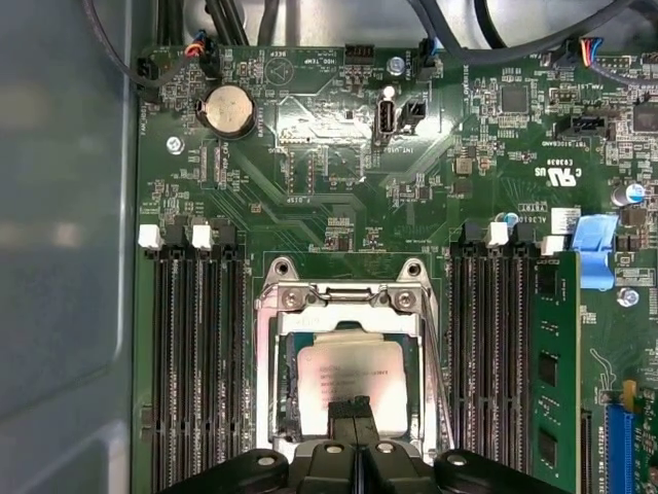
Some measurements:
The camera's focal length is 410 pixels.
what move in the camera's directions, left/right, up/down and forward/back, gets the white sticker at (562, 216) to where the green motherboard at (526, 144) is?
1.5 cm left; 3.1 cm up; 0.1 cm forward
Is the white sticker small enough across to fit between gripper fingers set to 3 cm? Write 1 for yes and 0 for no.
1
